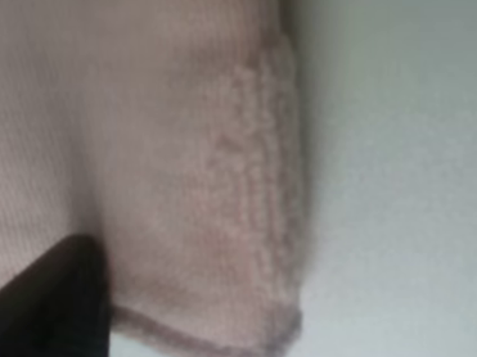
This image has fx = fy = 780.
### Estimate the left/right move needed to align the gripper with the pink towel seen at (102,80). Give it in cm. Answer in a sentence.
In the left-right direction, the pink towel seen at (102,80) is displaced from the claw by 3.4 centimetres left.

